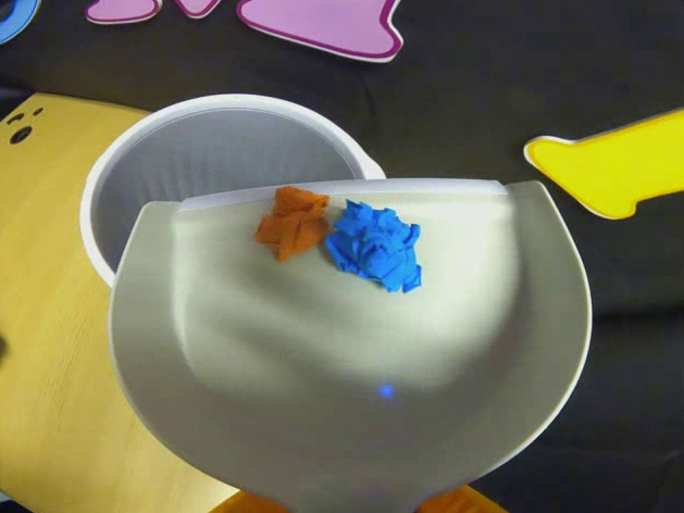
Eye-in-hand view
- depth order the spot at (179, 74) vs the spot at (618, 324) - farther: the spot at (618, 324)
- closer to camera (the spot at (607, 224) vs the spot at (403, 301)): the spot at (403, 301)
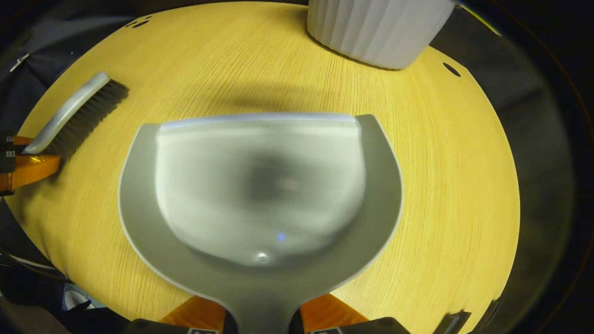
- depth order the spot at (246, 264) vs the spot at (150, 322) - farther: the spot at (246, 264)
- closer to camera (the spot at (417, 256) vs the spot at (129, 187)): the spot at (129, 187)
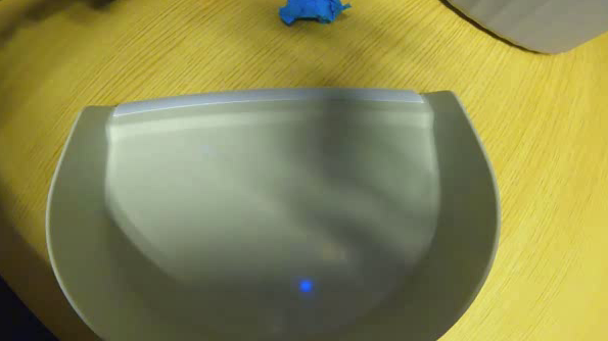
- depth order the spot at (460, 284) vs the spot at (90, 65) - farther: the spot at (90, 65)
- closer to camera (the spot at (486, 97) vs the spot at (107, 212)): the spot at (107, 212)
